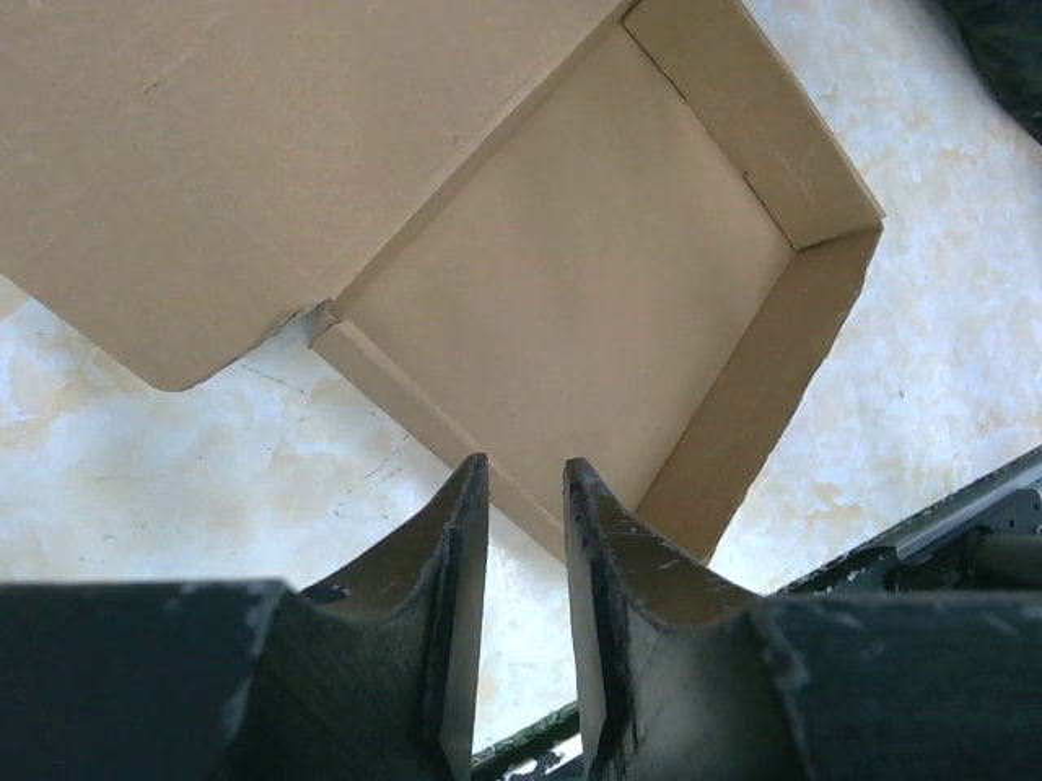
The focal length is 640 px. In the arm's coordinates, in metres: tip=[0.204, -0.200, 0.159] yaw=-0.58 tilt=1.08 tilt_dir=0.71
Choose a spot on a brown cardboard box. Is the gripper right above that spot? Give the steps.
Brown cardboard box: at (577, 226)
Spot straight below the gripper: (386, 477)
Error right in the image ≈ 0.095 m
Error up in the image ≈ 0.130 m
Image right, in the arm's axes = (cos(yaw), sin(yaw)) = (cos(-0.58), sin(-0.58)) = (0.836, -0.548)
Image up, in the arm's axes = (-sin(yaw), cos(yaw)) = (0.548, 0.836)
Move = error right * image right + error up * image up = 0.095 * (0.836, -0.548) + 0.130 * (0.548, 0.836) = (0.151, 0.057) m
Goal = tip + move = (0.204, -0.200) + (0.151, 0.057) = (0.355, -0.143) m
Distance to move = sqrt(0.151^2 + 0.057^2) = 0.161 m
Lined up (within 0.02 m)? 0.161 >= 0.02, so no
